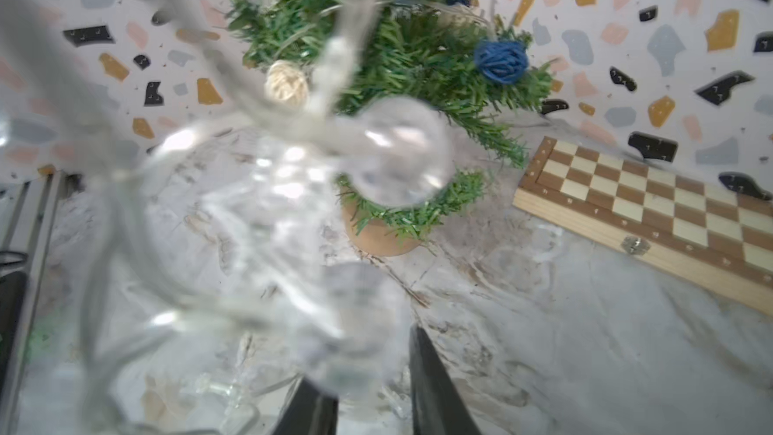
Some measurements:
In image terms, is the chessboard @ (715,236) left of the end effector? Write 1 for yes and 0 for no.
0

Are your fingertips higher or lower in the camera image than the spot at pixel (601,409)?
In the camera image, the fingertips appear higher than the spot at pixel (601,409).

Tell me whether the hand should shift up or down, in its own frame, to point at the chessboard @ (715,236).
You'd move down.

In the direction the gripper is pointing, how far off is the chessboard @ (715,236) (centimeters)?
17.2 centimeters more.

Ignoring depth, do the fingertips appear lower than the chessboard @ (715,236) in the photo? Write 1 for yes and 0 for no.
1.

